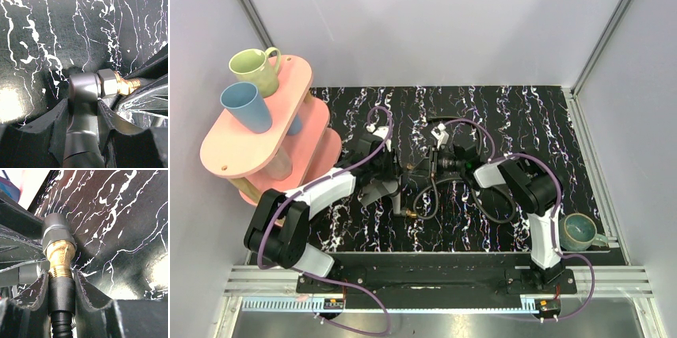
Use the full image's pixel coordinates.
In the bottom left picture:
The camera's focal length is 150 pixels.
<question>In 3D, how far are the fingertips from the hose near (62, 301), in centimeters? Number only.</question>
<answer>4.6</answer>
